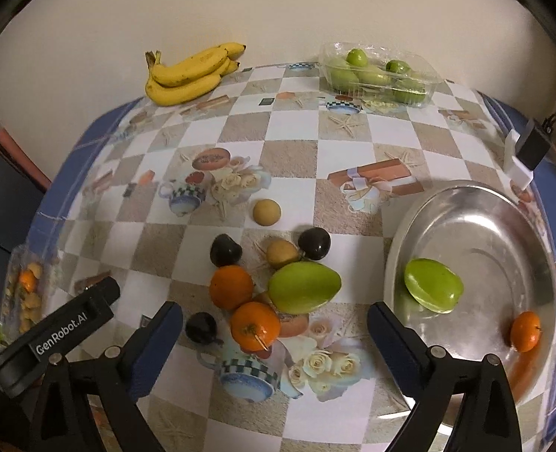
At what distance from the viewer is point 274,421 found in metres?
0.134

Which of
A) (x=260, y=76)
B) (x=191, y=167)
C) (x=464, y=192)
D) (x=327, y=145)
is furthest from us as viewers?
(x=260, y=76)

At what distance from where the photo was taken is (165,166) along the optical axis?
290 mm

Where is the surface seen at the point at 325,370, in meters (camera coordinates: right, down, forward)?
(0.038, 0.112, 0.151)

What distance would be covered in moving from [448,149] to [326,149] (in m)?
0.172

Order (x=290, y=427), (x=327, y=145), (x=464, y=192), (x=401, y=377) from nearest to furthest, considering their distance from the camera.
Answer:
(x=401, y=377) < (x=290, y=427) < (x=464, y=192) < (x=327, y=145)

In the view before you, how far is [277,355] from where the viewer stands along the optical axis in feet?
0.532

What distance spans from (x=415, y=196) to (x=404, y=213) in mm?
27

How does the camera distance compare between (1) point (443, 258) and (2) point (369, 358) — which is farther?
(1) point (443, 258)

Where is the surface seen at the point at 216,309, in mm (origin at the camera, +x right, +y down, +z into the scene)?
(-54, 74, 188)

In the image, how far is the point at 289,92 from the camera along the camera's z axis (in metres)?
0.328

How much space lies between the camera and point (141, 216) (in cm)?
25.6

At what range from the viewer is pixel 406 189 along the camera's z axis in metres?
0.213

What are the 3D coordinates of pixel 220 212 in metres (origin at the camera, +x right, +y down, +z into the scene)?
(-0.061, -0.015, 0.236)

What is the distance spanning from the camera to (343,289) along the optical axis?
180 mm

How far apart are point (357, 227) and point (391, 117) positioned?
0.618ft

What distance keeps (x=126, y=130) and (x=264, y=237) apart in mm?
421

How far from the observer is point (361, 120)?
10.61 inches

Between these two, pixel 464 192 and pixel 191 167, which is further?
pixel 191 167

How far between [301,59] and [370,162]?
31.5 centimetres

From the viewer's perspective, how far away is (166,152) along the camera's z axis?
0.305 metres

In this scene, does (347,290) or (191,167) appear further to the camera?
(191,167)

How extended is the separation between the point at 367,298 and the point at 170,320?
0.150 metres
